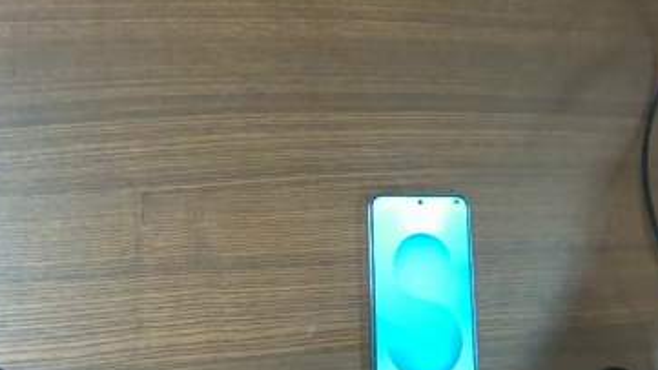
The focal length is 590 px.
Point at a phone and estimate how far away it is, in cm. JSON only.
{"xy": [423, 334], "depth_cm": 38.2}
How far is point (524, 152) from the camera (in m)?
0.427
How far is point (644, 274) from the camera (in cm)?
43.3
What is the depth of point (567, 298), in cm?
41.7
